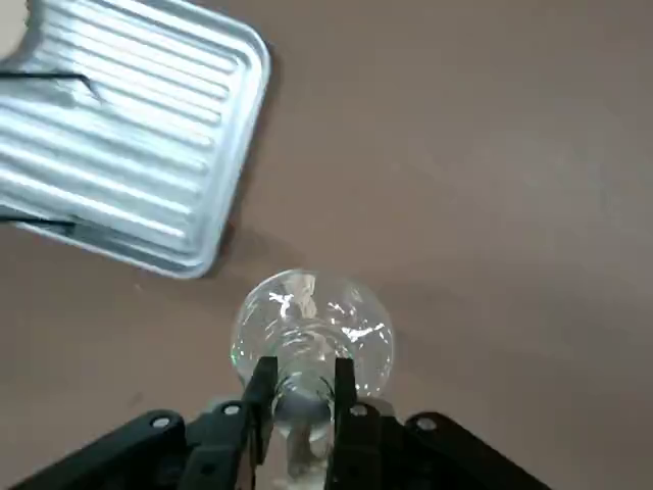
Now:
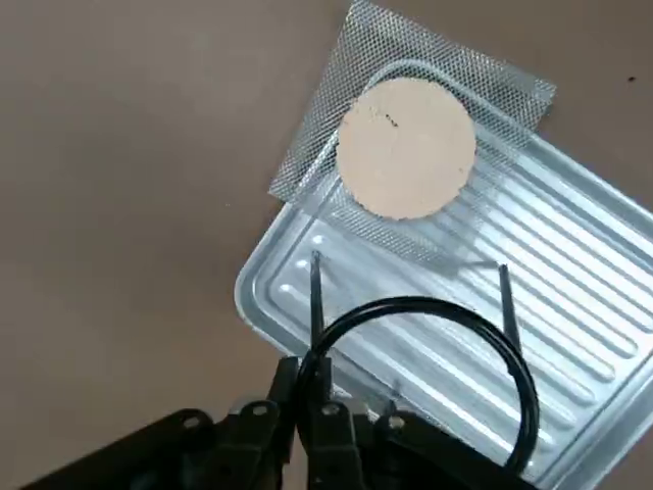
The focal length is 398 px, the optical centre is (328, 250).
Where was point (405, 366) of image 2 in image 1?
[63, 186]
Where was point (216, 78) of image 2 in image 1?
out of view
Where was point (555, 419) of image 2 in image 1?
[186, 192]
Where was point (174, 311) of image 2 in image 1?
out of view
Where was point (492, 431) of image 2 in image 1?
[146, 217]
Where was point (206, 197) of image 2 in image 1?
out of view
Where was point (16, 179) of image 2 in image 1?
out of view
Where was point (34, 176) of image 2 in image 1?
out of view
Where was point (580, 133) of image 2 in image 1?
out of view
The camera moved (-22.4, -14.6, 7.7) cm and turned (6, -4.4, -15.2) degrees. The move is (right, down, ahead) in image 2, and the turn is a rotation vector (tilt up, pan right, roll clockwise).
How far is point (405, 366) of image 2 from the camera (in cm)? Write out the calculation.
In image 1: (63, 186)
Lens distortion: small
With the camera's turn undone = (63, 186) rotated by (-6, 4.4, 15.2) degrees = (128, 171)
Parallax in x = 128 − 405 = -277 px
Pixels from centre = 128 − 328 = -200 px
Depth = (focal length × move right − pixels from centre × move ahead) ÷ parallax = (398 × (-22.4) − (-200) × 7.7) ÷ (-277) = (-8915.2 − (-1540)) ÷ (-277) = -7375.2 ÷ (-277) = 26.6 cm
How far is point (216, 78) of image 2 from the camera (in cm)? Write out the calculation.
In image 1: out of view, so can't triangulate
Depth by eye ≈ 26.3 cm
